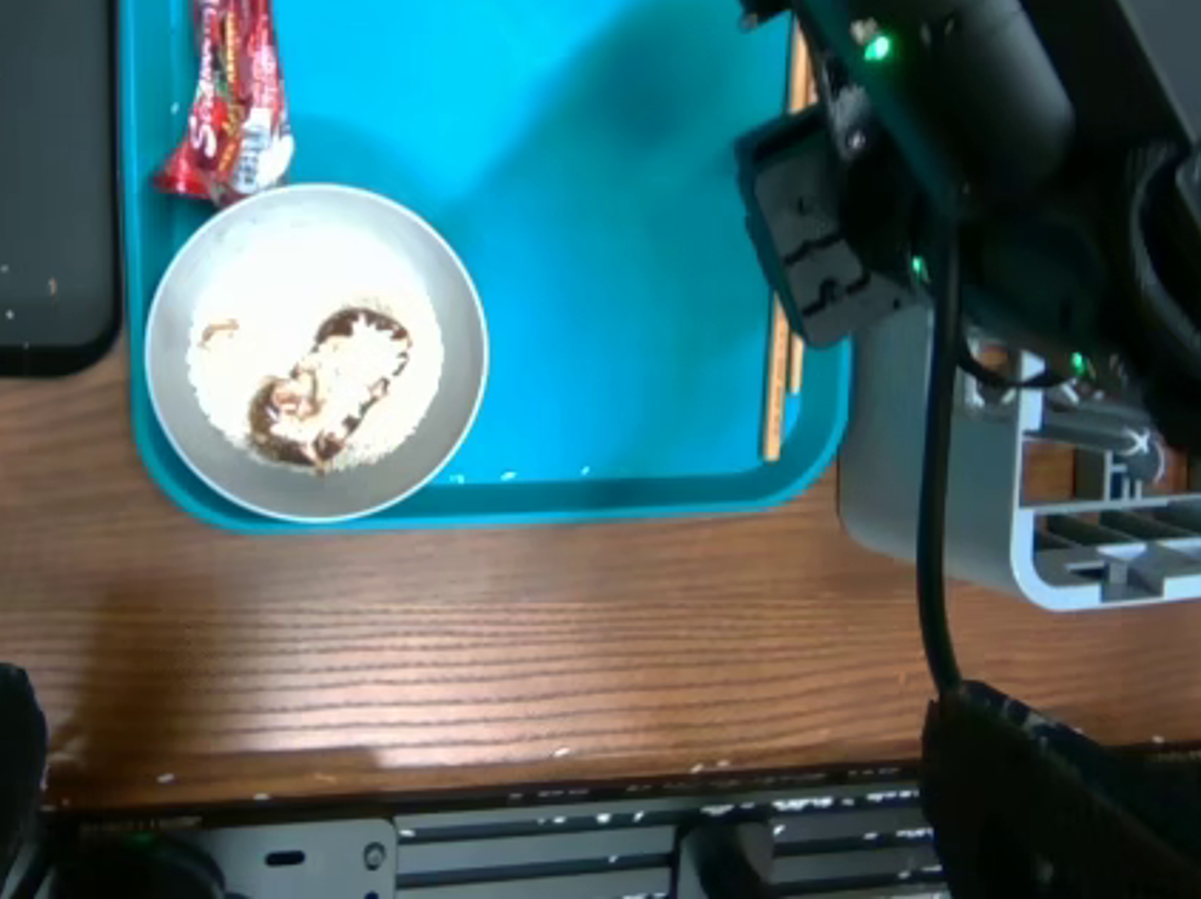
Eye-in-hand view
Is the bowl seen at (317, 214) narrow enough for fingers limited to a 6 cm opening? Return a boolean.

False

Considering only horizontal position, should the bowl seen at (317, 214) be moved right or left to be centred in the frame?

right

